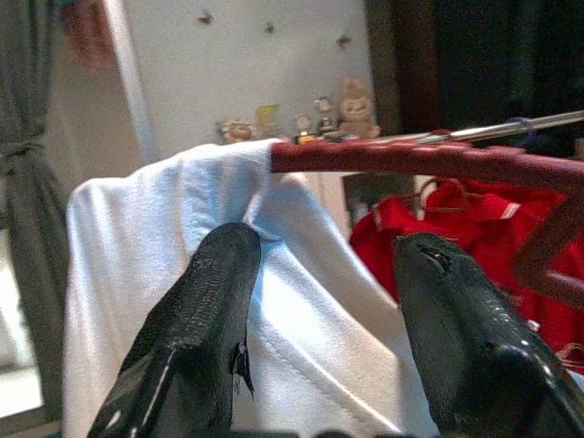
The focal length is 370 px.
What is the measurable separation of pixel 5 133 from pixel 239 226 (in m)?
1.18

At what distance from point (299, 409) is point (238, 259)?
48 mm

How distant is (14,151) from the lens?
0.99 m

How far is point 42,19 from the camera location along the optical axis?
3.172 feet

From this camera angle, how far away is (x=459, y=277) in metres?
0.07

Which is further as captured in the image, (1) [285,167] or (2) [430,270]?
(1) [285,167]

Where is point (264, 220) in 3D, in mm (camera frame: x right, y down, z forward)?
(-9, 1, 113)

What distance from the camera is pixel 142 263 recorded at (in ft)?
0.36

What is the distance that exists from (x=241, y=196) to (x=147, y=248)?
3.2cm

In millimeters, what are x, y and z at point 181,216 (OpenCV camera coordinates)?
(-33, -1, 108)

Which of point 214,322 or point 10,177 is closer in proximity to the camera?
point 214,322

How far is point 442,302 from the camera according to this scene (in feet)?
0.23

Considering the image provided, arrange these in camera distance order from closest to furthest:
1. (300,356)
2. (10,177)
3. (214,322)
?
1. (214,322)
2. (300,356)
3. (10,177)

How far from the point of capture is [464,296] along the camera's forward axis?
2.60 inches

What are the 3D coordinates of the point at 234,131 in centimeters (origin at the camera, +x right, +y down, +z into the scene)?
(-18.4, -27.3, 116.3)

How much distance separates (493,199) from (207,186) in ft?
1.88

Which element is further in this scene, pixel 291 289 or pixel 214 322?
pixel 291 289

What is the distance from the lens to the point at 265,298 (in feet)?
0.34

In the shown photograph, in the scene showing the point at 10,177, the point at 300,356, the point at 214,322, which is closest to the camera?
the point at 214,322

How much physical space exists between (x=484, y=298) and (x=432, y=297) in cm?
1.1

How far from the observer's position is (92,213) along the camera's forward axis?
0.405 feet

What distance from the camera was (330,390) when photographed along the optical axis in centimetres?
9.8

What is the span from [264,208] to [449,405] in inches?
2.74
